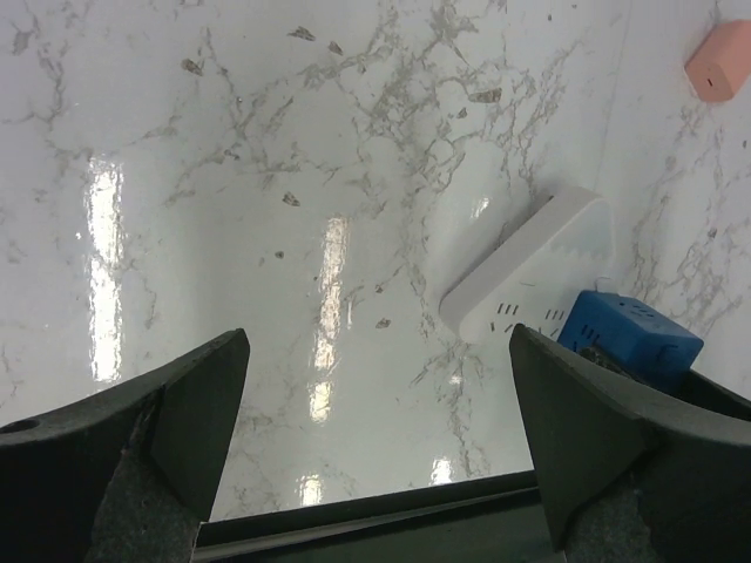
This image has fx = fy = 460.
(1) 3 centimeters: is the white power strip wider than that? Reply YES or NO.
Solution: YES
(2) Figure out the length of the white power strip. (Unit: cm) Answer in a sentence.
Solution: It's 12.9 centimeters long.
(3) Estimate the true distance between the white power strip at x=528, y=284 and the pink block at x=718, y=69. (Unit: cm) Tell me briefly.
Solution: Straight line: 23.5 centimeters.
